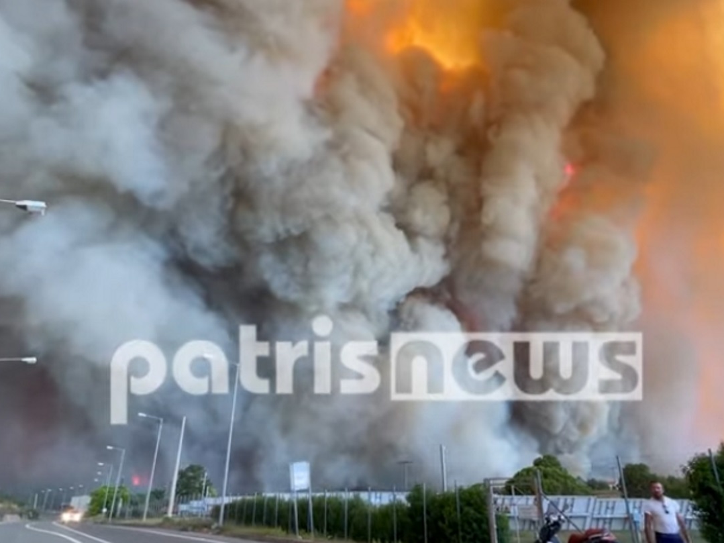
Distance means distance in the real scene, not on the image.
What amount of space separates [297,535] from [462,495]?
903 cm

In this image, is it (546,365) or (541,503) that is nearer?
(541,503)

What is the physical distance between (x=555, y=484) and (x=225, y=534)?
1715 cm

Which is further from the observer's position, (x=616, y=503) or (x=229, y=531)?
(x=229, y=531)

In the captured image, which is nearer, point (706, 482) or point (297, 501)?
point (706, 482)

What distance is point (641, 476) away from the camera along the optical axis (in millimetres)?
25800

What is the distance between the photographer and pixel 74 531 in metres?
30.6

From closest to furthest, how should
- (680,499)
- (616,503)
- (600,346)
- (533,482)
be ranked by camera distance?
(533,482)
(680,499)
(616,503)
(600,346)

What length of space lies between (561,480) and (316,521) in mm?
16461

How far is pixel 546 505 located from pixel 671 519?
1147cm

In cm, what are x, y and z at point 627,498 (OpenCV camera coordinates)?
(468, 401, 1152)

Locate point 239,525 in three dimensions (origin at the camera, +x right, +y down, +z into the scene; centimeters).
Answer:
(-555, 1155, 2924)

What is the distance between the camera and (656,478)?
17.0 m

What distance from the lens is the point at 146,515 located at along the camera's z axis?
55373 millimetres

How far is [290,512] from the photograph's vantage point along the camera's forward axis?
25223 mm

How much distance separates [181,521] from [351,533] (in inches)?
872

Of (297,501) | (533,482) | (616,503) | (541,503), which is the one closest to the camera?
(541,503)

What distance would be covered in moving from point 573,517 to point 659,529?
1018cm

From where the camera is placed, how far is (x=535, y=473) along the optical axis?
418 inches

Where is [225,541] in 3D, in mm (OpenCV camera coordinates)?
(-4165, 8265, 19660)

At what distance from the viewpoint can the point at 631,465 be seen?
26786mm

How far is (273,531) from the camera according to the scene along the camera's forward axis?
2349cm

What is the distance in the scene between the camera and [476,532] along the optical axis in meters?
13.9
